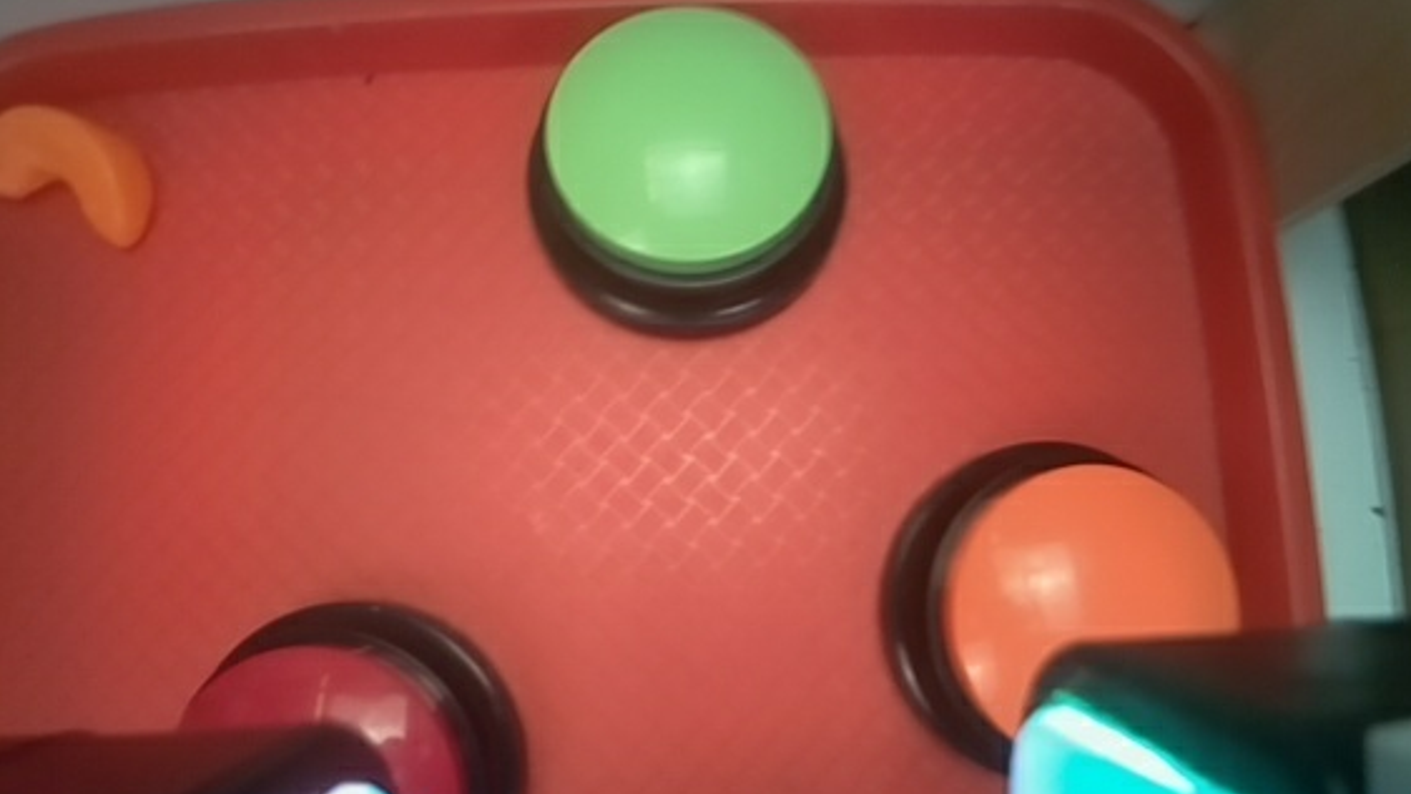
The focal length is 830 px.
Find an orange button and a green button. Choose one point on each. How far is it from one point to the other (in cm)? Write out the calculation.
Orange button: at (1088, 551), depth ~ 18.7 cm
Green button: at (691, 124), depth ~ 19.8 cm
Offset across the image ~ 13.7 cm
Depth offset = 19.8 - 18.7 = 1.1 cm
Distance = sqrt(offset across the image**2 + depth offset**2) = sqrt(13.7**2 + 1.1**2) = 13.7 cm
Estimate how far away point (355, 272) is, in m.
0.23
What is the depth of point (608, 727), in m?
0.21
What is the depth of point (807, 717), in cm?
21.4
